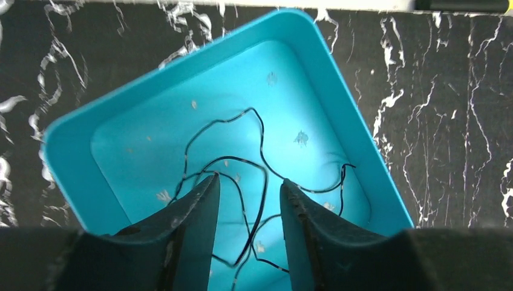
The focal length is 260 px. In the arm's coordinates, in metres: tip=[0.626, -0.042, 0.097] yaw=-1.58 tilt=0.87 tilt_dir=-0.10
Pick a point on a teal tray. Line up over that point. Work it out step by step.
Teal tray: at (339, 79)
Where the gripper would land: (240, 168)
Error right in the picture ≈ 0.059 m
Error up in the picture ≈ 0.062 m
Picture right, in the arm's axes = (cos(yaw), sin(yaw)) = (cos(-1.58), sin(-1.58)) = (-0.009, -1.000)
Picture up, in the arm's axes = (-sin(yaw), cos(yaw)) = (1.000, -0.009)
Move = error right × picture right + error up × picture up = 0.059 × (-0.009, -1.000) + 0.062 × (1.000, -0.009) = (0.061, -0.060) m
Target = tip + move = (0.626, -0.042) + (0.061, -0.060) = (0.687, -0.102) m
Distance to move = √(0.061² + (-0.060)²) = 0.086 m
Lined up before the move (within 0.02 m)? 0.086 ≥ 0.02, so no
